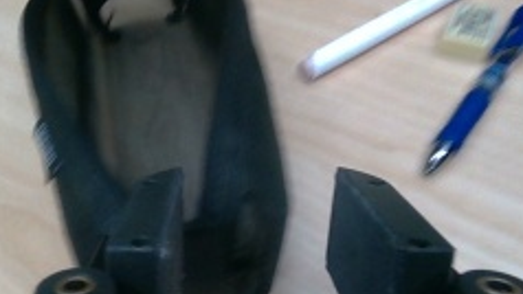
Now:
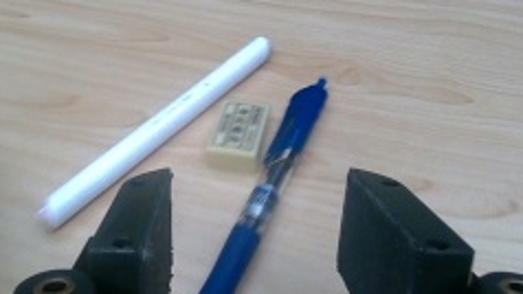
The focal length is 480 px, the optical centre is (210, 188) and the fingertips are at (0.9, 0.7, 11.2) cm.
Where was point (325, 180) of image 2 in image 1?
out of view
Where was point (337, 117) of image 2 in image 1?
out of view
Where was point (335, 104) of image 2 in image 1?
out of view
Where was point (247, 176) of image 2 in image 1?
[475, 63]
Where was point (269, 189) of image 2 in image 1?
[497, 72]
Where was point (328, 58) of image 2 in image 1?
out of view
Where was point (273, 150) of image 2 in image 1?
[501, 45]
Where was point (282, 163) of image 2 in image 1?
[509, 55]
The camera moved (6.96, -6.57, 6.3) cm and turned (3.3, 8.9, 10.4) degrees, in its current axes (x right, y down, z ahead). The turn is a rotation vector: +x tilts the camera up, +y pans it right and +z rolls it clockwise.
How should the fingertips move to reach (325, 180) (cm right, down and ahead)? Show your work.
Match in image 1: out of view, so can't triangulate
Depth by eye ≈ 20.6 cm
Right of the camera = (x - centre x) · depth / focal length = (325 - 210) · 20.6 / 480 = 4.9 cm
Down from the camera = (y - centre y) · depth / focal length = (180 - 188) · 20.6 / 480 = -0.3 cm
Offset = (right, down, depth) - fingertips = (4.9, -0.3, 20.6) - (0.9, 0.7, 11.2) = (4.0, -1.0, 9.4) cm
Between the fingers? no
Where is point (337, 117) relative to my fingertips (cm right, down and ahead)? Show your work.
Match in image 1: out of view, so can't triangulate
Depth by eye ≈ 22.8 cm
Right of the camera = (x - centre x) · depth / focal length = (337 - 210) · 22.8 / 480 = 6.0 cm
Down from the camera = (y - centre y) · depth / focal length = (117 - 188) · 22.8 / 480 = -3.4 cm
Offset = (right, down, depth) - fingertips = (6.0, -3.4, 22.8) - (0.9, 0.7, 11.2) = (5.1, -4.1, 11.6) cm
Between the fingers? no
